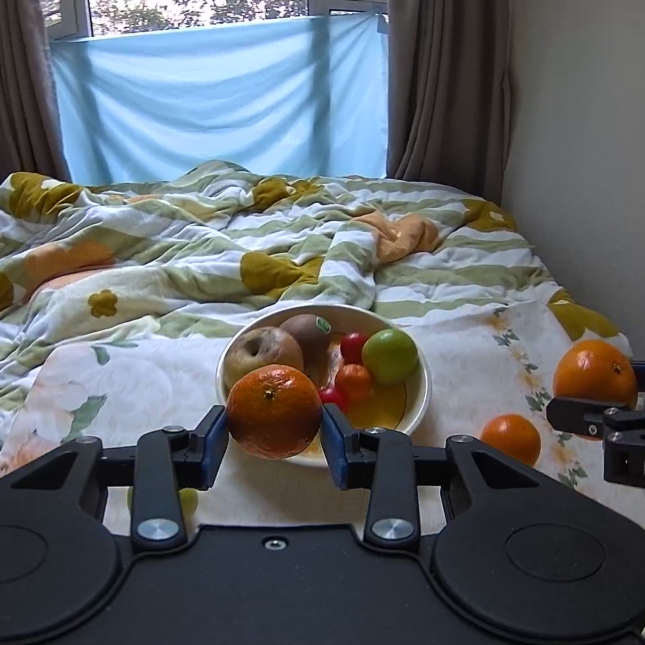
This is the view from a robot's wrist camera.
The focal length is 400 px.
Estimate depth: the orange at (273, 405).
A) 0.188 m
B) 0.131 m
B)

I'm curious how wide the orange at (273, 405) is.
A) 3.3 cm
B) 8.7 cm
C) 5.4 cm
A)

